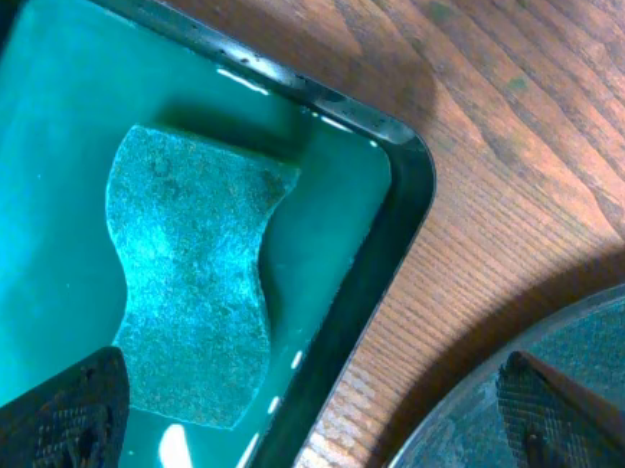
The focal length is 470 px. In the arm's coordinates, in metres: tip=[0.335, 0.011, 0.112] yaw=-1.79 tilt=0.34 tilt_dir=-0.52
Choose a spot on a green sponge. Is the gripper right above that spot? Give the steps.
Green sponge: at (196, 288)
Where the gripper would land: (284, 250)
Gap right in the image ~ -0.036 m
Gap up in the image ~ -0.010 m
Image right, in the arm's axes = (cos(yaw), sin(yaw)) = (cos(-1.79), sin(-1.79)) = (-0.217, -0.976)
Image up, in the arm's axes = (-sin(yaw), cos(yaw)) = (0.976, -0.217)
Move = gap right * image right + gap up * image up = -0.036 * (-0.217, -0.976) + (-0.010) * (0.976, -0.217) = (-0.002, 0.037) m
New position = tip + move = (0.335, 0.011) + (-0.002, 0.037) = (0.333, 0.048) m
Distance to move = sqrt((-0.002)**2 + 0.037**2) = 0.037 m
Lined up (within 0.02 m)? 0.037 >= 0.02, so no
